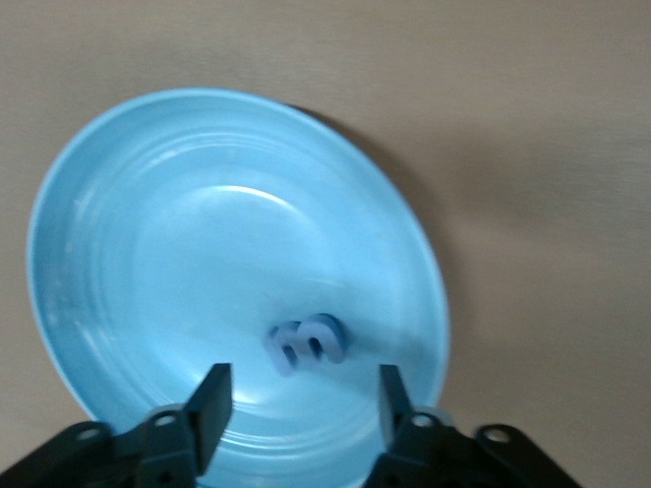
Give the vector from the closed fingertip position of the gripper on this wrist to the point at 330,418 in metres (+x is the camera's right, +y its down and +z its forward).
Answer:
(0.011, 0.021, 0.029)

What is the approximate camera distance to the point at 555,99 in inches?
5.74

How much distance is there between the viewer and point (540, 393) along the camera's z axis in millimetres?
178

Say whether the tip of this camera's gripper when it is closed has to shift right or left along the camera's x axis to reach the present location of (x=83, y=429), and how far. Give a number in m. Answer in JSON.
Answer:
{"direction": "left", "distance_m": 0.055}

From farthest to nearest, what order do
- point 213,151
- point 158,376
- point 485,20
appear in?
1. point 158,376
2. point 213,151
3. point 485,20

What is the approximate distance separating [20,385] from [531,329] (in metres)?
0.303

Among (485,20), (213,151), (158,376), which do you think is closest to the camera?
(485,20)

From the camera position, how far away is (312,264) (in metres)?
0.178

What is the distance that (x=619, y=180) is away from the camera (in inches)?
5.84

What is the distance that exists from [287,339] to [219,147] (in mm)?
92

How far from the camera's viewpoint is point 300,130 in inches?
5.73

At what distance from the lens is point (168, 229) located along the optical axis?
0.619 feet

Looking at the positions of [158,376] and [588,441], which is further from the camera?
[158,376]

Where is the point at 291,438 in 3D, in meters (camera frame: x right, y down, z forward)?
(-0.019, 0.097, 0.201)

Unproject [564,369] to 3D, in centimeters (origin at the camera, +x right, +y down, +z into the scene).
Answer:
(10.4, 5.4, 17.3)

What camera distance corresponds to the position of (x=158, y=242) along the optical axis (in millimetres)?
192

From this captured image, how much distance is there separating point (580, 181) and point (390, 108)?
79 millimetres

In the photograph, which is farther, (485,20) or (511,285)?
(511,285)

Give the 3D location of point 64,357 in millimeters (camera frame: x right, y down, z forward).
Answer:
(-138, 57, 204)

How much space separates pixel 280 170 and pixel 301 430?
13.0cm

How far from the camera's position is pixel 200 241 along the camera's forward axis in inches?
7.37

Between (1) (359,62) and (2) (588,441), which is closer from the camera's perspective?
(1) (359,62)

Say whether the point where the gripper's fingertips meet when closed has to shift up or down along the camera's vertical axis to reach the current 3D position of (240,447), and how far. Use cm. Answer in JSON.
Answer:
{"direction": "down", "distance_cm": 4.4}

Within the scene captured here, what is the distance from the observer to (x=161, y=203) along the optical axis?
7.27 inches

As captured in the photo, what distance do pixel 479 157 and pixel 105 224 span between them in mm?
174

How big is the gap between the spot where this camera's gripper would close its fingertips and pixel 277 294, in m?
0.048

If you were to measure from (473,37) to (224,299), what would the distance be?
156 mm
